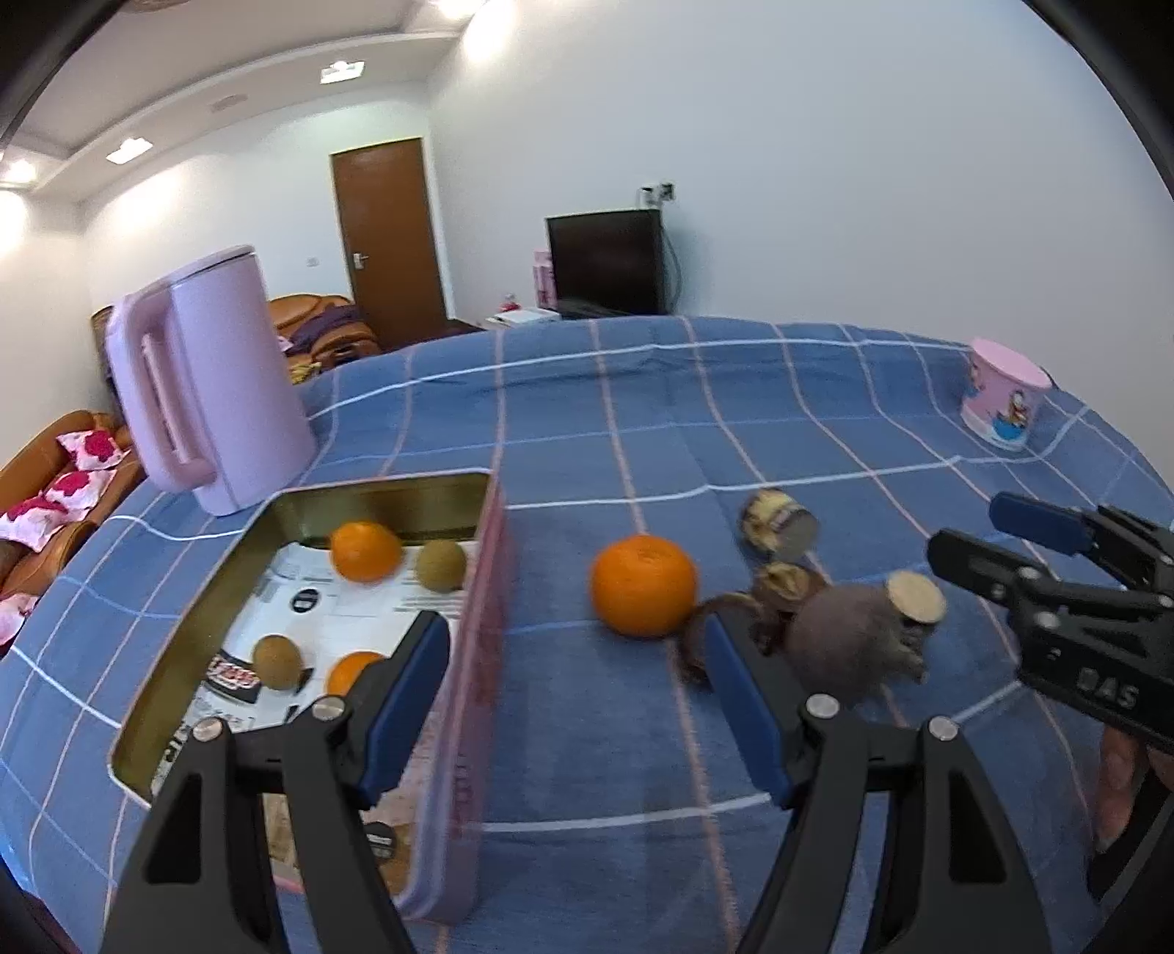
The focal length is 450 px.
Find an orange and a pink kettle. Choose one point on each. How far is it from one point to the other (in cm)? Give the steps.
Orange: at (642, 581), depth ~ 17.3 cm
Pink kettle: at (218, 422), depth ~ 26.8 cm
Gap across the image ~ 32.2 cm
Depth gap = 26.8 - 17.3 = 9.5 cm
Distance = sqrt(gap across the image**2 + depth gap**2) = sqrt(32.2**2 + 9.5**2) = 33.6 cm
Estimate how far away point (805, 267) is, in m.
1.057
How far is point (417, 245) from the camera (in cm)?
351.5
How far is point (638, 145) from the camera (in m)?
1.344
